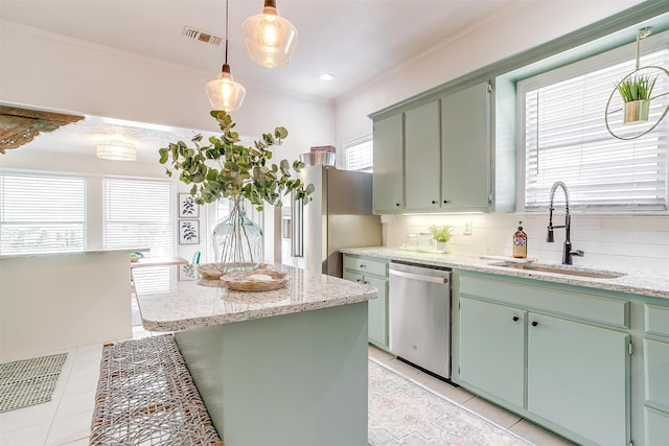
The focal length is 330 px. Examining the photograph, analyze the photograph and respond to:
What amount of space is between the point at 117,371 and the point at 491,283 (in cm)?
209

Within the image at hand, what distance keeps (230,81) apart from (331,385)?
1911 mm

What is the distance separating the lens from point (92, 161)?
235 inches

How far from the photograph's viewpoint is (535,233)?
2459mm

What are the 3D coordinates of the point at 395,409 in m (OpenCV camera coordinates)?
(0.42, 1.27, 2.21)

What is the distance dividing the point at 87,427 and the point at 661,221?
3.73 metres

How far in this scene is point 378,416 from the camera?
2.16 m

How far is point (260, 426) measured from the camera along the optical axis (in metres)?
1.09

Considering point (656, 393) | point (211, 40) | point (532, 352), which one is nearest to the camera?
point (656, 393)

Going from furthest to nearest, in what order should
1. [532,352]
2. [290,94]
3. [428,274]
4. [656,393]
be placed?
1. [290,94]
2. [428,274]
3. [532,352]
4. [656,393]

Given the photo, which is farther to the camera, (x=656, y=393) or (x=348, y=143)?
(x=348, y=143)

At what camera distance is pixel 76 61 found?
119 inches

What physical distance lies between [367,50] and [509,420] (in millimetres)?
3298

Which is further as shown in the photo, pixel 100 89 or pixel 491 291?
pixel 100 89

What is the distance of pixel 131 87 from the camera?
327cm

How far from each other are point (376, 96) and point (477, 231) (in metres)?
2.07

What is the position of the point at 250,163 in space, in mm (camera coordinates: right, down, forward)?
(-365, -258, 1409)

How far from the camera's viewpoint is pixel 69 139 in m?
4.91

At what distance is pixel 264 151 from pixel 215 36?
2199 millimetres

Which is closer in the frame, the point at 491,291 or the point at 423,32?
the point at 491,291

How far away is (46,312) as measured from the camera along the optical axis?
3275 millimetres

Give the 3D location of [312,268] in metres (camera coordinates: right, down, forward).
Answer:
(-0.25, 0.50, 3.57)

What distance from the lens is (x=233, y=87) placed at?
2.14 m
